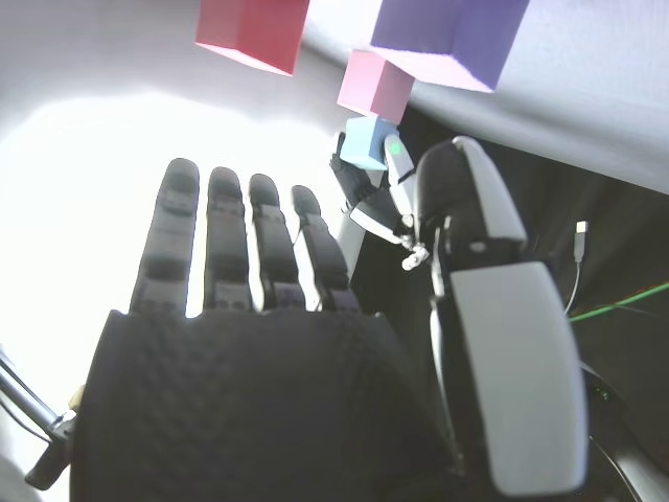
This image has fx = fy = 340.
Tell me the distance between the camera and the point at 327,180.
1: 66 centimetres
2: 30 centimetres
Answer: 1
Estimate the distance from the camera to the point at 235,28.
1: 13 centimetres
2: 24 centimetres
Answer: 2
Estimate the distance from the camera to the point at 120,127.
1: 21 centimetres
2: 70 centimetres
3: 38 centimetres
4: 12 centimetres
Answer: 3
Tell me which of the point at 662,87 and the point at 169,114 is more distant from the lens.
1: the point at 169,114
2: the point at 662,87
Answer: 1
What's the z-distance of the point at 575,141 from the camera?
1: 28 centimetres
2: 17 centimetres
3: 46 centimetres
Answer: 3
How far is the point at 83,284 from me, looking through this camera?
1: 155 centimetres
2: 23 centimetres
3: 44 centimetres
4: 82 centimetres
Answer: 3
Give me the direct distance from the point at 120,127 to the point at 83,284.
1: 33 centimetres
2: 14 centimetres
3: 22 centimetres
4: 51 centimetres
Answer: 3
